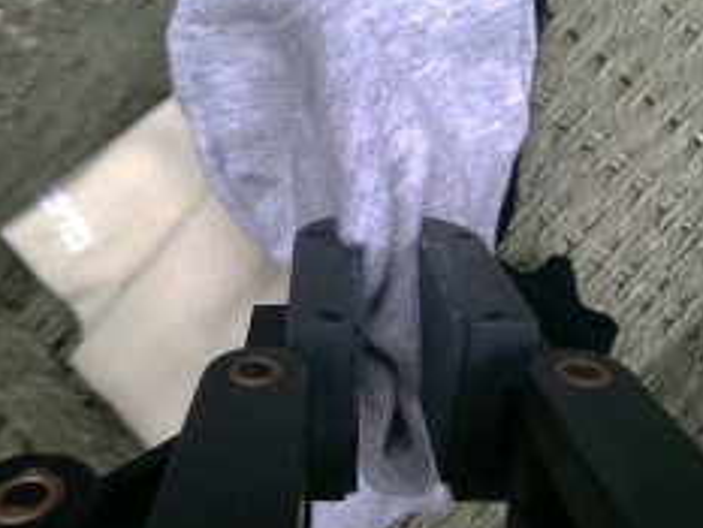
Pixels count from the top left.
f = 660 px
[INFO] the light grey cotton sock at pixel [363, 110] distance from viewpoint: 11.5 centimeters
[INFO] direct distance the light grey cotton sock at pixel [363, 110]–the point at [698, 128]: 14.2 centimeters
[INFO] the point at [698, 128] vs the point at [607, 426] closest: the point at [607, 426]
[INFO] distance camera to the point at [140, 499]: 6.8 centimeters
